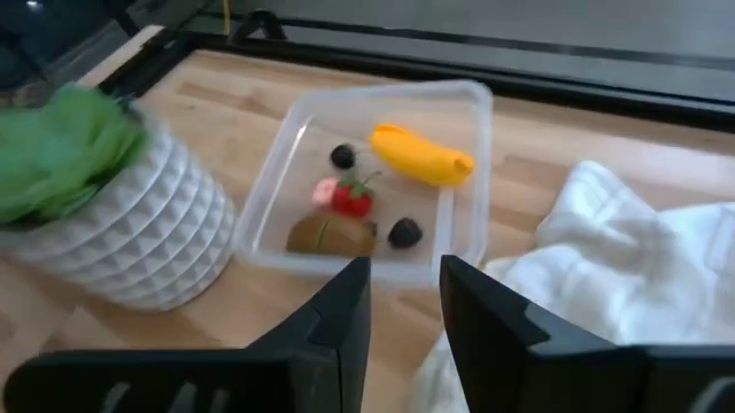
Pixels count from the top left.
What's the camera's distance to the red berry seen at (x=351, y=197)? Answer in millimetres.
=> 297 millimetres
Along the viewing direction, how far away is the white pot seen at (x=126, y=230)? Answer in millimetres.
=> 242 millimetres
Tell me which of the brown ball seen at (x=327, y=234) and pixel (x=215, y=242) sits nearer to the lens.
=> the brown ball seen at (x=327, y=234)
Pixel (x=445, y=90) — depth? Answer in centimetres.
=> 29.2 centimetres
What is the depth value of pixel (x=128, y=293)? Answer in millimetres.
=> 279 millimetres
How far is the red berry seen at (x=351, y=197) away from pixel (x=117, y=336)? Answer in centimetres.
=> 23.2 centimetres
